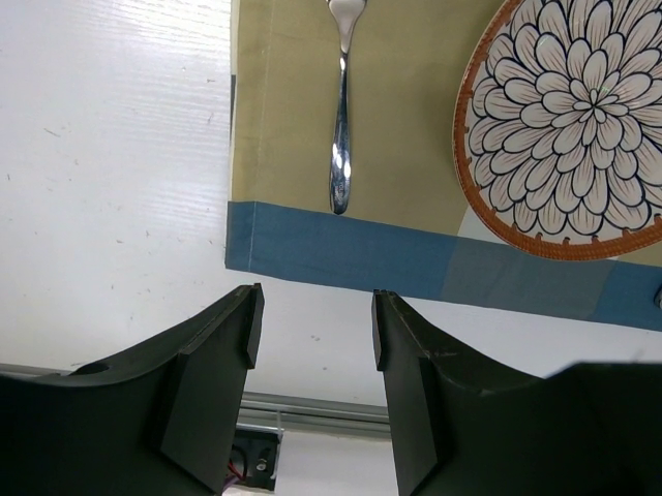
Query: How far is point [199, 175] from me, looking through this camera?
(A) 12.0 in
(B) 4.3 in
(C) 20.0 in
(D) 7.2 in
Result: (A) 12.0 in
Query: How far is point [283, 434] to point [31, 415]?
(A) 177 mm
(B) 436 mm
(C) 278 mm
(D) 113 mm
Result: (B) 436 mm
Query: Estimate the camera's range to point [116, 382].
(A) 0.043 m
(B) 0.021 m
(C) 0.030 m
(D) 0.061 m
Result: (D) 0.061 m
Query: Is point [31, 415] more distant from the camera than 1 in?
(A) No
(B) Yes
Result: (B) Yes
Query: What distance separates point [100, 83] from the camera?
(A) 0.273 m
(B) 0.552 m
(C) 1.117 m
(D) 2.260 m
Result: (A) 0.273 m
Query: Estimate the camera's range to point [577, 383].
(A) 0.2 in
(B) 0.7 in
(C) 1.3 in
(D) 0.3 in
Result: (C) 1.3 in
